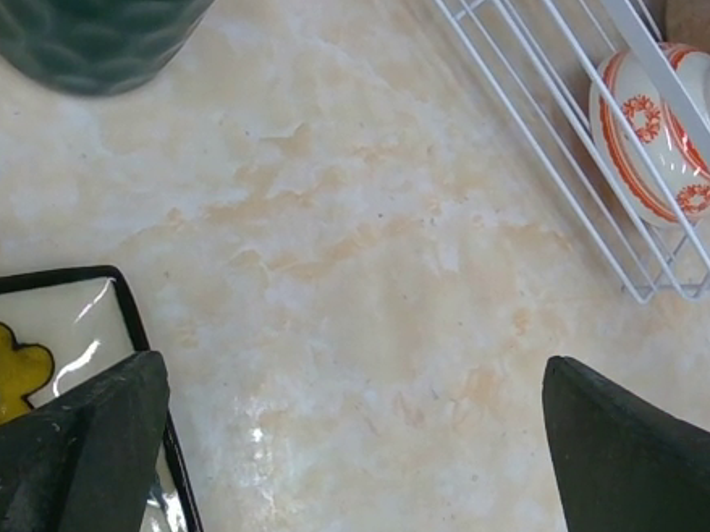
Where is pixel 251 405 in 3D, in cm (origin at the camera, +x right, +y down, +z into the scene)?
(-4.4, 5.9, 29.3)

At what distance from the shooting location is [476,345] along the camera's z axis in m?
0.361

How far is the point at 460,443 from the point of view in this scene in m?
0.341

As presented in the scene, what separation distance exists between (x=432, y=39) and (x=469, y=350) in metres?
0.173

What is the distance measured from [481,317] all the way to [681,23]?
0.246 metres

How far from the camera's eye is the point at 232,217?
1.007ft

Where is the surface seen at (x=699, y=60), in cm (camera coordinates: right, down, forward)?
(19.0, -11.3, 38.9)

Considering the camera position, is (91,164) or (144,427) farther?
(91,164)

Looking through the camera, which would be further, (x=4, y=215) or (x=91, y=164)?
(x=91, y=164)

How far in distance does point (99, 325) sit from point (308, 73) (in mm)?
164

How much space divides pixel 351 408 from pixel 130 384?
199 mm

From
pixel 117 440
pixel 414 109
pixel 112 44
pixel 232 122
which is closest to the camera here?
pixel 117 440

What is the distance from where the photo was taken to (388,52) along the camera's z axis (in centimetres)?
37.4

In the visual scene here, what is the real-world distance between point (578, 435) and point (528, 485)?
0.253 metres

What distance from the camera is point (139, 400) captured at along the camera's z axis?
0.131 meters

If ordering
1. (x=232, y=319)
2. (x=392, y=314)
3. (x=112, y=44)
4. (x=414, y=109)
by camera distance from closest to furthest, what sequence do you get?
(x=112, y=44) → (x=232, y=319) → (x=392, y=314) → (x=414, y=109)

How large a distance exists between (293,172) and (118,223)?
0.280 feet

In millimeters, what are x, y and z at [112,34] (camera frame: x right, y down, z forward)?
(-82, -78, 235)

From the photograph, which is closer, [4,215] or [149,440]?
[149,440]

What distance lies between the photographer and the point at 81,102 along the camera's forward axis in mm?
284

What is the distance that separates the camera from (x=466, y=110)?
1.291 feet

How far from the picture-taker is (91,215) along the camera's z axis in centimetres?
27.6

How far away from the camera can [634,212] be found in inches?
15.74
